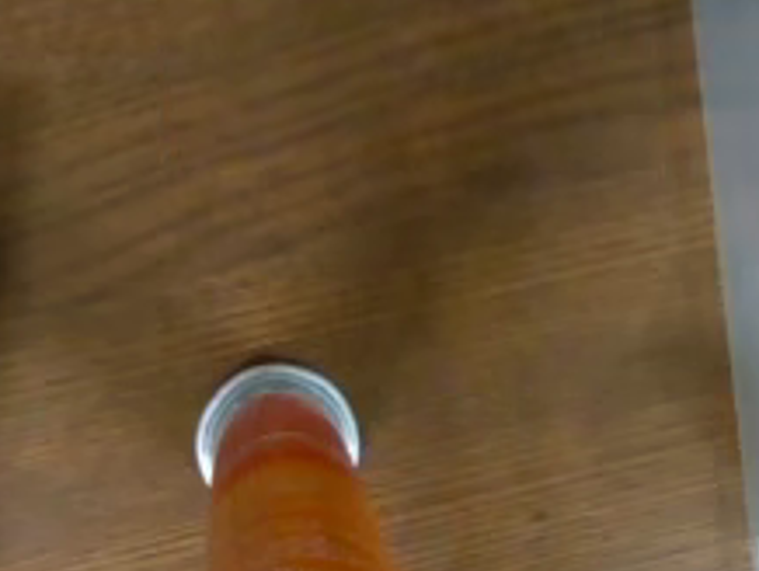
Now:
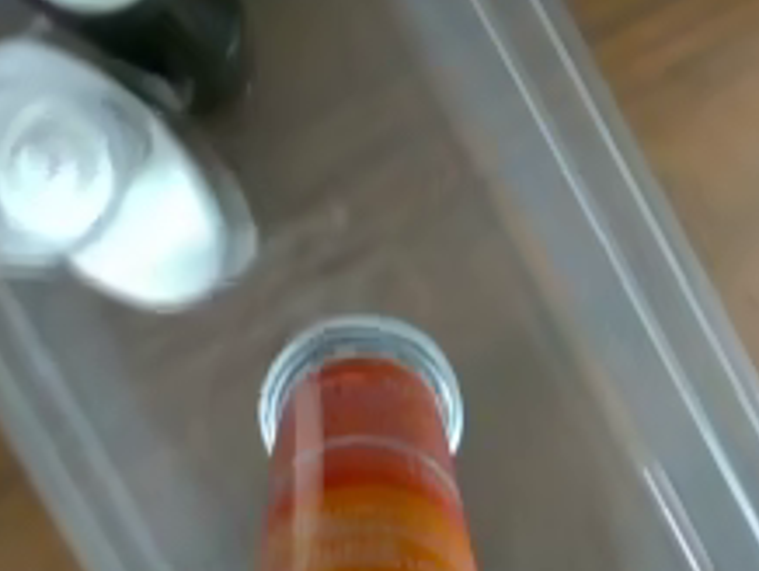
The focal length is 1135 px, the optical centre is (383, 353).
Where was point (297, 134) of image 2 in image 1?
out of view
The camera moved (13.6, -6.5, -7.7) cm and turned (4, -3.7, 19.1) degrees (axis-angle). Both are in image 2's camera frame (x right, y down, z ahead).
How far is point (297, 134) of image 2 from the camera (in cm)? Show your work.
In image 1: out of view, so can't triangulate
Depth by eye ~ 31.6 cm
